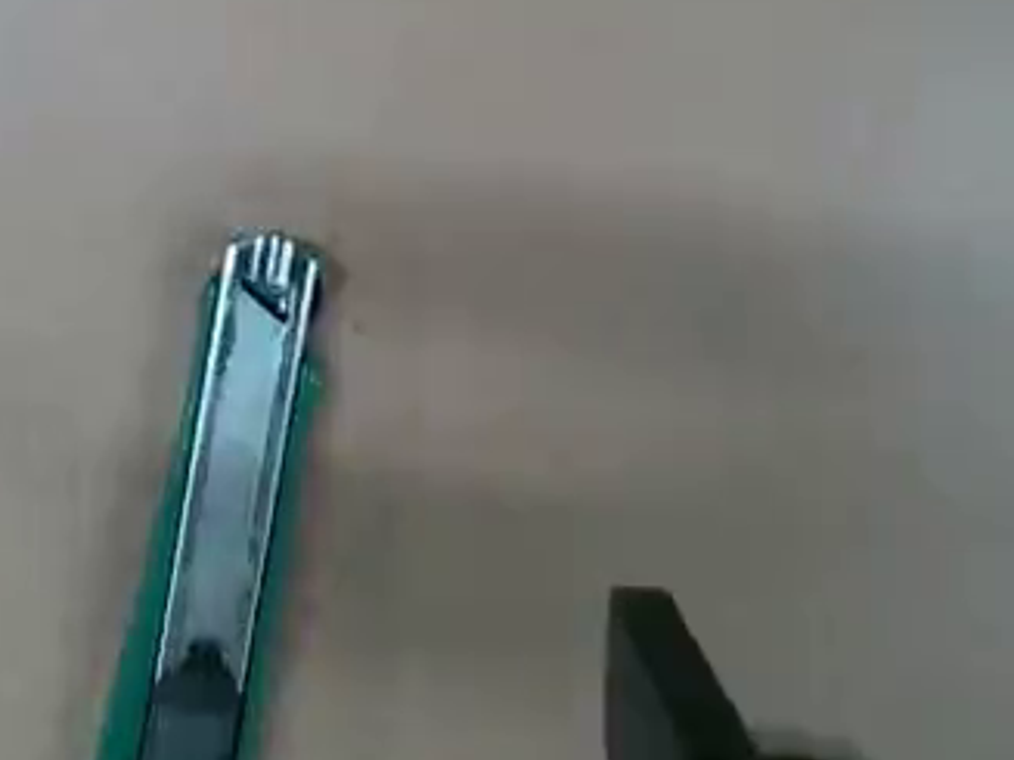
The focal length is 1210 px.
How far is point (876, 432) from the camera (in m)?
0.29
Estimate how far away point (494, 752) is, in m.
0.30
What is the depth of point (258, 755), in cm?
29.5
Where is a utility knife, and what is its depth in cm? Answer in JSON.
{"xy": [206, 621], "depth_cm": 27.8}
